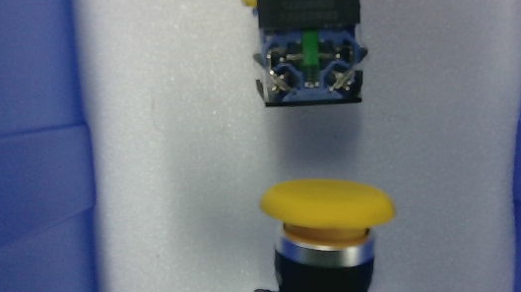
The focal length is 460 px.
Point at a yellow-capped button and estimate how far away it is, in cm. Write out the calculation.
Pixel: (321, 204)
Edges: (260, 204), (392, 204)
Size in the image = 392 - 260 = 132 px
Actual size ≈ 3.9 cm
Distance = focal length * actual size / size in the image = 460 * 3.9 / 132 = 13.6 cm
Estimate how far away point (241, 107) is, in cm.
17.8
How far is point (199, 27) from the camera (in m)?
0.173
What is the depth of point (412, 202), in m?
0.184
